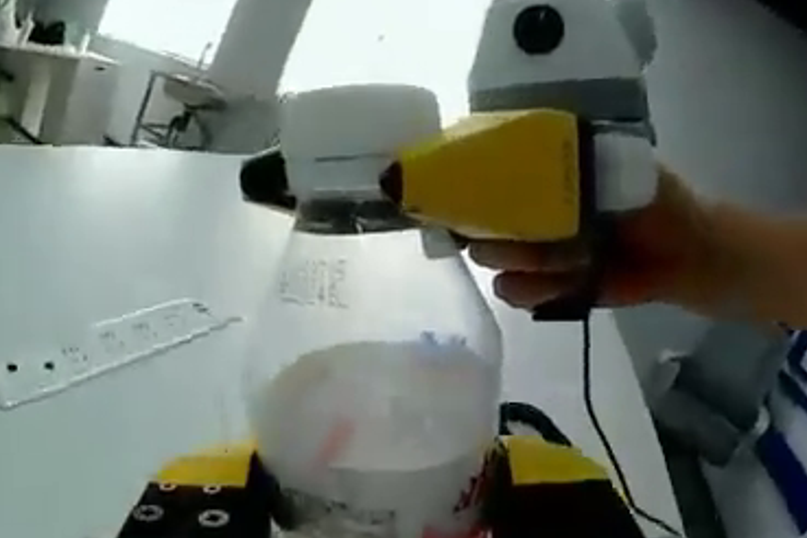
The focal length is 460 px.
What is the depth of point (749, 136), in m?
1.861
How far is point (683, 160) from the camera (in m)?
2.020
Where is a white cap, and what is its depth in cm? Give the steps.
Position in the image: (340, 132)
Edge pixels: (360, 86), (360, 195)
Size in pixels = 195 - 86 = 109 px
Real size ≈ 2.1 cm
Distance from the camera = focal length * real size / size in pixels = 460 * 2.1 / 109 = 8.9 cm
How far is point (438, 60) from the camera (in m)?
2.515
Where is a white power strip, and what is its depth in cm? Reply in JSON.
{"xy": [25, 375], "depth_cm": 26.3}
